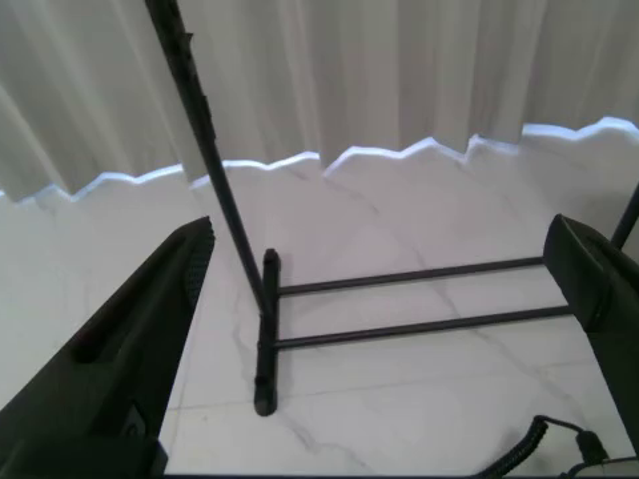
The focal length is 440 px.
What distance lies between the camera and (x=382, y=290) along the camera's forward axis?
98.4cm

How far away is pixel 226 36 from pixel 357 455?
1.035m

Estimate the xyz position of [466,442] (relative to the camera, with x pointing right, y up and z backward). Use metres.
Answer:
(0.253, -0.349, -0.724)

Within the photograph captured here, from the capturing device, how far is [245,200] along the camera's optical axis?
128.5 centimetres

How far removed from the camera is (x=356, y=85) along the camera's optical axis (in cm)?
124.4

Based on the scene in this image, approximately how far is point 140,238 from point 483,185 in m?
0.976

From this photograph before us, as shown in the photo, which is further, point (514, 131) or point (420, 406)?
point (514, 131)

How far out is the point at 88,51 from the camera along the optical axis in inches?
45.37

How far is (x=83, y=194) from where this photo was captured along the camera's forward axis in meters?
1.396

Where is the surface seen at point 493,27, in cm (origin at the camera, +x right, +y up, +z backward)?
(46.1, 56.3, -111.4)

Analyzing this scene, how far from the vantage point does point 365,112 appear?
4.269 feet

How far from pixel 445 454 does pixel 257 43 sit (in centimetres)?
105.4

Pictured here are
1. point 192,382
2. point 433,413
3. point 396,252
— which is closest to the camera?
point 433,413

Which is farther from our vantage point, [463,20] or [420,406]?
[463,20]

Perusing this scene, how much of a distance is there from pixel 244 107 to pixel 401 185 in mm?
511

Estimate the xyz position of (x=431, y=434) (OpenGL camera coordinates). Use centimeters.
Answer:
(19.8, -34.2, -74.3)

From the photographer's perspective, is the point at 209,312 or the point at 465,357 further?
the point at 209,312

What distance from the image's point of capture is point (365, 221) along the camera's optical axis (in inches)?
45.68

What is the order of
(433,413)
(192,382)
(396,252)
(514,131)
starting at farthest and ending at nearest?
(514,131) > (396,252) > (192,382) > (433,413)

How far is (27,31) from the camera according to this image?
3.680ft

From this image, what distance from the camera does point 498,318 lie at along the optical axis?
884 millimetres

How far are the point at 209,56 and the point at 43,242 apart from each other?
0.697 meters

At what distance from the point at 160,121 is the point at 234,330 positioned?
27.53 inches
